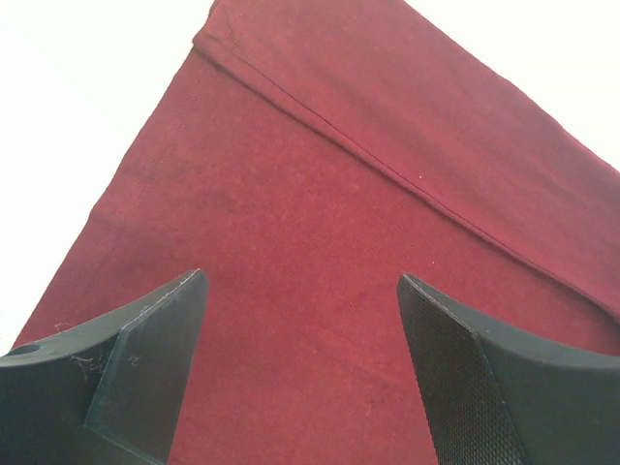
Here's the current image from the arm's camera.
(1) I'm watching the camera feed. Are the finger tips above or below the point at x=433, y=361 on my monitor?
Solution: Above.
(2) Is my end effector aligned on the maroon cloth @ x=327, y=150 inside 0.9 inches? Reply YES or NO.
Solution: NO.
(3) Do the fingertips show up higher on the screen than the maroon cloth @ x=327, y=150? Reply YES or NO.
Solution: NO.
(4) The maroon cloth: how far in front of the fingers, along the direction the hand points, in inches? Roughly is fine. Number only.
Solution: 5
